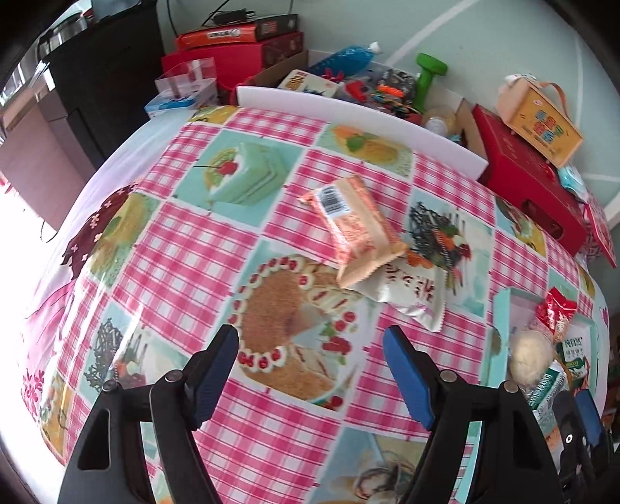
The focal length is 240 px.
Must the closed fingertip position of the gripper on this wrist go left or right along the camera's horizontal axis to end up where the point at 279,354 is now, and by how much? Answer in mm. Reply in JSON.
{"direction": "left", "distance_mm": 23}

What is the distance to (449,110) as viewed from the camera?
1.300 feet

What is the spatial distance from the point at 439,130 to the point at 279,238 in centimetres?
32.4

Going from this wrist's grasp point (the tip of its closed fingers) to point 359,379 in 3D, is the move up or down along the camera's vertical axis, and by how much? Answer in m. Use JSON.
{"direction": "down", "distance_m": 0.054}

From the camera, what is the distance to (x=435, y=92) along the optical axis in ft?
1.285

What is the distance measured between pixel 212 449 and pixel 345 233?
203mm

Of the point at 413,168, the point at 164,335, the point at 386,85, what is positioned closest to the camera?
the point at 164,335

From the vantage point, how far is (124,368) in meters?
0.154

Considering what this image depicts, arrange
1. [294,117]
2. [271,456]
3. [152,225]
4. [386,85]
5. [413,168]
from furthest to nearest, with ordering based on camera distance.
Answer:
[386,85] → [294,117] → [413,168] → [152,225] → [271,456]

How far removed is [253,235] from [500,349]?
0.264 m

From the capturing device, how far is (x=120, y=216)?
0.710 ft

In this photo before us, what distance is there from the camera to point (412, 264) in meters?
0.193

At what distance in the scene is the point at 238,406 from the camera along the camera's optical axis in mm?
155

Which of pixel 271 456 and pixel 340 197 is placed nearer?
pixel 271 456

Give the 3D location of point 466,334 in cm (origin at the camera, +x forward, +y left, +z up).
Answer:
(18.8, -15.3, -6.5)

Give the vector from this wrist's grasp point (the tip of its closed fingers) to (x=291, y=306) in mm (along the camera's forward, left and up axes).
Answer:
(61, 14, 3)

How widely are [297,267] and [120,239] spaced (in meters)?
0.205

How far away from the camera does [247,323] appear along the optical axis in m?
0.182

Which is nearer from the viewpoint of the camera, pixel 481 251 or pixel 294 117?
pixel 481 251

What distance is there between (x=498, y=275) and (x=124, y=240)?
1.395ft

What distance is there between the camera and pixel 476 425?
0.485ft

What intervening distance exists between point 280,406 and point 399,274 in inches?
5.61

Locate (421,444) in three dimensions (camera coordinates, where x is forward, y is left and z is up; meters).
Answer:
(0.145, -0.096, -0.151)

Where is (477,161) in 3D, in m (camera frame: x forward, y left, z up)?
(0.253, -0.242, 0.150)

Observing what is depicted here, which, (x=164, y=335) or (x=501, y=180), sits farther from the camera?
(x=501, y=180)

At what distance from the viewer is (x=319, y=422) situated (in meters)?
0.154

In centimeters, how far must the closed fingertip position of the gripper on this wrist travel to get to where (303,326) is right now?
5.6
